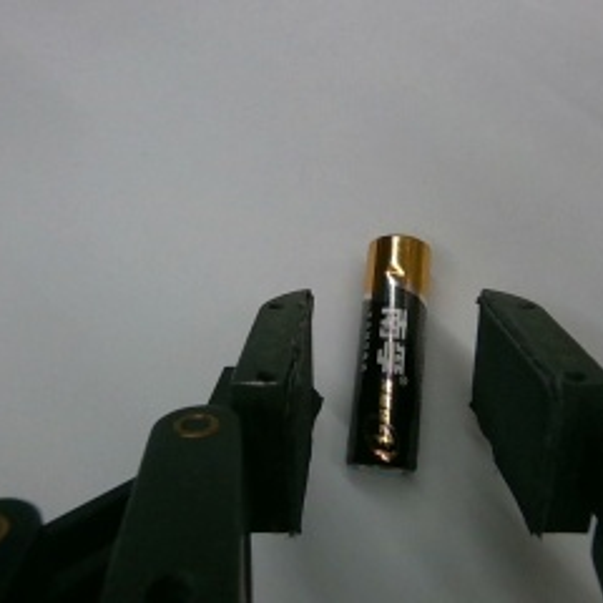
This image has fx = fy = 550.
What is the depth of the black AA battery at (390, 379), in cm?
11.9
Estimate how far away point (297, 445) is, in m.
0.078
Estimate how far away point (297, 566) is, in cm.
10.9
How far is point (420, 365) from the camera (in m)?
0.115
